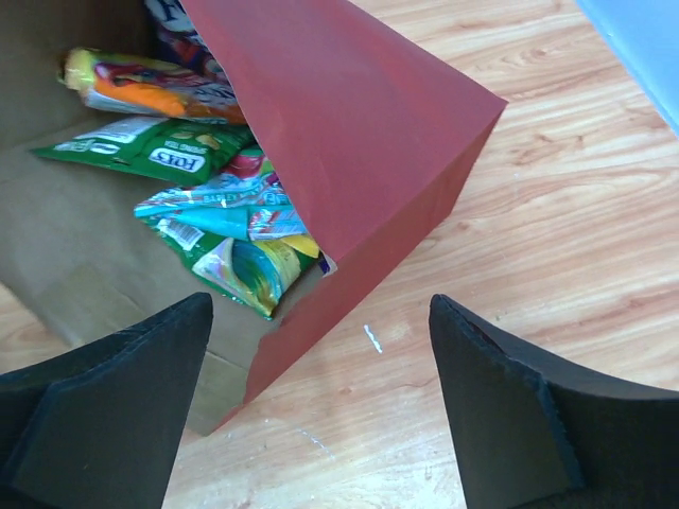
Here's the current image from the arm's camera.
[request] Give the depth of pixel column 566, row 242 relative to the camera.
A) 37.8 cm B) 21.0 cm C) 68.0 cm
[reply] A
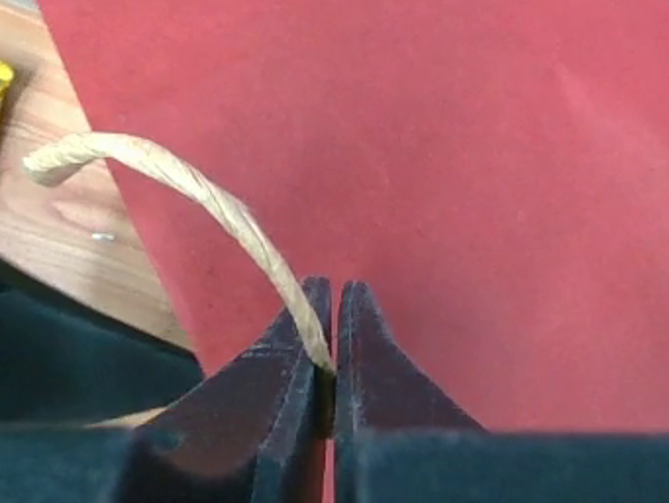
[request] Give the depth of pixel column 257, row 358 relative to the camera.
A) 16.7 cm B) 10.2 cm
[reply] B
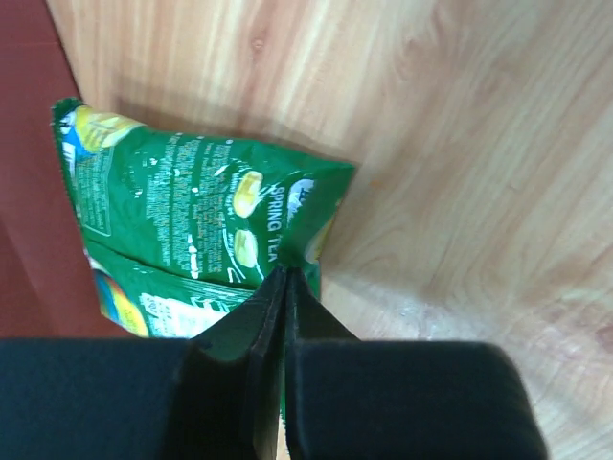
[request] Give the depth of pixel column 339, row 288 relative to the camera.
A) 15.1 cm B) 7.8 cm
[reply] A
